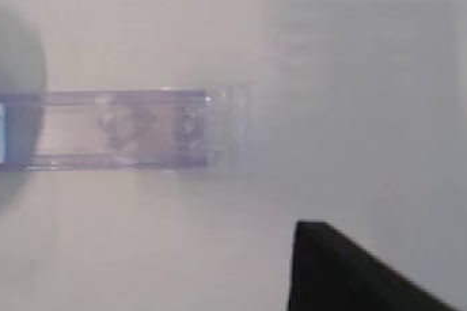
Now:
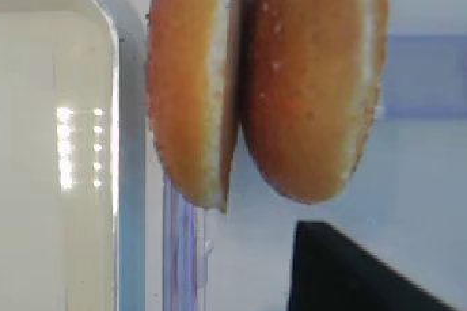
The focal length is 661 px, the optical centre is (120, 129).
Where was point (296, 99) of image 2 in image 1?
out of view
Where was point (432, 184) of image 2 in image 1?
[85, 226]
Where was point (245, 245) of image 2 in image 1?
out of view
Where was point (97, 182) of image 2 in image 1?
out of view
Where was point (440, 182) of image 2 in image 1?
[91, 224]
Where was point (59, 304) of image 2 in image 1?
out of view
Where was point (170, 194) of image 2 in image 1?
out of view
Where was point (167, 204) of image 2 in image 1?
out of view
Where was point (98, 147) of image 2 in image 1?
out of view
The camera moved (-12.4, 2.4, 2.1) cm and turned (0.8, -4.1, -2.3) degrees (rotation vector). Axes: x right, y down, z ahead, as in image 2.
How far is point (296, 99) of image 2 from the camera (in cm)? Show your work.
Same point in image 1: out of view, so can't triangulate
Depth: about 19.0 cm
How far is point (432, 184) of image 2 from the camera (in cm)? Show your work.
Same point in image 1: (85, 226)
Lens distortion: small
Corrected for the turn = (85, 226) rotated by (-0.8, 4.1, 2.3) degrees = (128, 235)
Parallax in x = 128 - 432 = -304 px
Pixels from centre = 128 - 120 = 8 px
Depth = (focal length * move right - pixels from centre * move ahead) / parallax = (661 * (-12.4) - 8 * 2.1) / (-304) = (-8196.4 - 16.8) / (-304) = -8213.2 / (-304) = 27.0 cm
